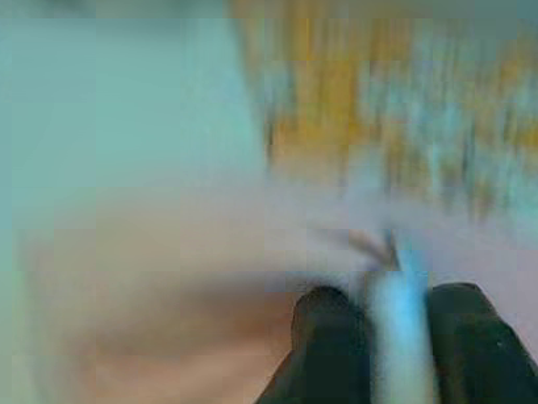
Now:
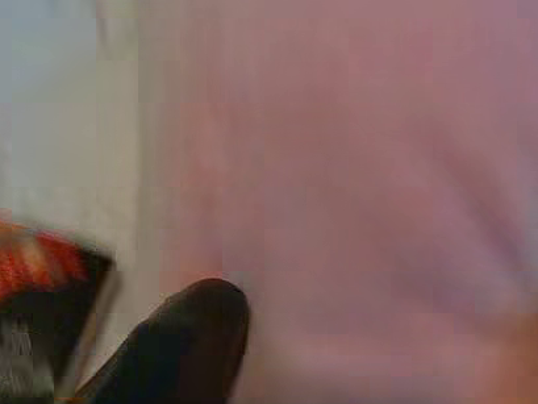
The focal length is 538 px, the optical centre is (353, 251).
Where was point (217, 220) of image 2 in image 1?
out of view
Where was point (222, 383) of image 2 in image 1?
on the gripper
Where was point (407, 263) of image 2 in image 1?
out of view
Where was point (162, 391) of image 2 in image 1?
on the gripper
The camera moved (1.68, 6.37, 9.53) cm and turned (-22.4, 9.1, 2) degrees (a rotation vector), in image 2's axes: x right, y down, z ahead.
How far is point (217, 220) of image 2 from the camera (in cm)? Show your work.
In image 1: out of view, so can't triangulate
Estimated depth ~ 10.5 cm
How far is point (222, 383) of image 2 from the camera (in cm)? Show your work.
In image 1: it moves with the camera, so can't triangulate
Estimated depth ~ 8.3 cm
